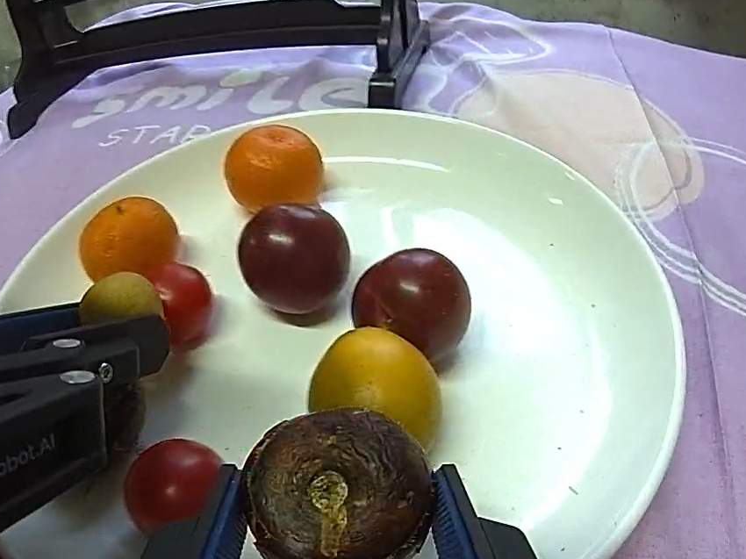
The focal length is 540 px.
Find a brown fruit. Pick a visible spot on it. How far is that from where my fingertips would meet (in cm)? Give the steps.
Where the fingertips would meet: pixel (344, 491), depth ≈ 12.9 cm
Brown fruit: pixel (339, 495), depth ≈ 10.6 cm
Forward = object depth − fingertip depth = 10.6 − 12.9 = -2.3 cm
Right of the fingertips ≈ -0.1 cm
Down from the fingertips ≈ -0.6 cm
Total distance = √(forward² + right² + down²) = √((-2.3)² + (-0.1)² + (-0.6)²) = 2.4 cm
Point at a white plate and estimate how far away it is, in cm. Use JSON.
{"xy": [563, 383], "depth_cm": 17.1}
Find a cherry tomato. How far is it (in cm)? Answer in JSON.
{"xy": [168, 483], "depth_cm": 13.5}
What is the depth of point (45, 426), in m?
0.08
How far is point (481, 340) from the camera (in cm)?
19.0
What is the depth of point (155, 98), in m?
0.38
